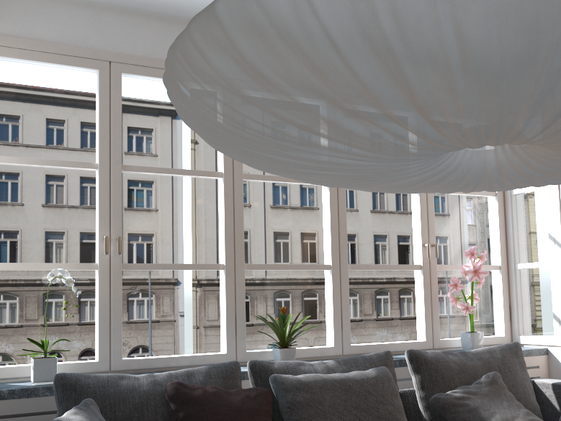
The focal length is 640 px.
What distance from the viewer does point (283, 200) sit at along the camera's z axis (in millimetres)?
54649

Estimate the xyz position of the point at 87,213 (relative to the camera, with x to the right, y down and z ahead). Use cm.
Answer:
(-1701, 30, 5718)

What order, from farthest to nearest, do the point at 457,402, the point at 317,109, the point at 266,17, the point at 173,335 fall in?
the point at 173,335 → the point at 457,402 → the point at 317,109 → the point at 266,17

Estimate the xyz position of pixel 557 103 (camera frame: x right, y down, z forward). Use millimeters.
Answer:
(458, -176, 1045)

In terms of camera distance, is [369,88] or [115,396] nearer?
[369,88]

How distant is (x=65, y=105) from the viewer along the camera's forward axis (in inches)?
2278

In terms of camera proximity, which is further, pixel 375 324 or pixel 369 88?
pixel 375 324

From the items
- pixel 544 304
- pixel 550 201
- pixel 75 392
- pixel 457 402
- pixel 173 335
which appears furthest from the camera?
pixel 173 335

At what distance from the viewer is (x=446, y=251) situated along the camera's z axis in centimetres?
5165

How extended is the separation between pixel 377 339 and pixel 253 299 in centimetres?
1087

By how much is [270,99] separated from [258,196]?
177 feet

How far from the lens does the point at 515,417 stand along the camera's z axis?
3067mm

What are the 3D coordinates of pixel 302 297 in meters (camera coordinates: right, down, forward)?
(1.87, 7.30, 52.97)

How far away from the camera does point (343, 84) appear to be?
1.05 m

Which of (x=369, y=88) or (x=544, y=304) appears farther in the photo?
(x=544, y=304)

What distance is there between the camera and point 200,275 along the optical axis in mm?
54293

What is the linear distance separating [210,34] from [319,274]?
52493 mm

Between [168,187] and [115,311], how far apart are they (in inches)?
2171

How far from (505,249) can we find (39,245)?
186 feet

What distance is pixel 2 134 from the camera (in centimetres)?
5707

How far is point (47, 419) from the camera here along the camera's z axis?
284cm

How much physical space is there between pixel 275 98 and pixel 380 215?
52.7 metres

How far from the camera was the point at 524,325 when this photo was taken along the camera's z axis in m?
29.1
